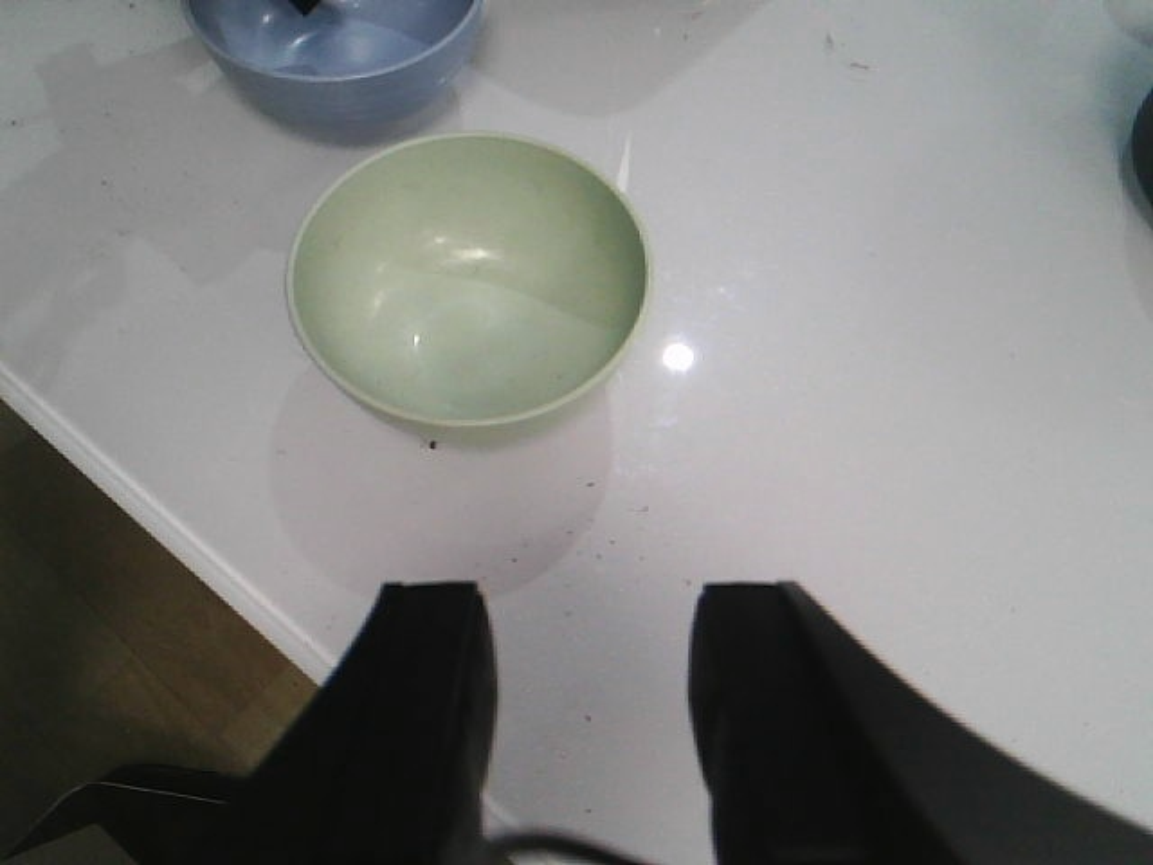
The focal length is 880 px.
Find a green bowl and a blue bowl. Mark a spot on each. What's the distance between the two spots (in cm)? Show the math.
Green bowl: pixel (471, 269), depth ≈ 38.0 cm
Blue bowl: pixel (373, 80), depth ≈ 37.3 cm
Difference across the image ≈ 8.7 cm
Depth difference = 38.0 − 37.3 = 0.7 cm
Straight-line distance = √(difference across the image² + depth difference²) = √(8.7² + 0.7²) = 8.7 cm
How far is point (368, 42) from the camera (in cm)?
46.5
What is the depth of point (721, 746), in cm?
9.2
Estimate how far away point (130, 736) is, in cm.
97.5
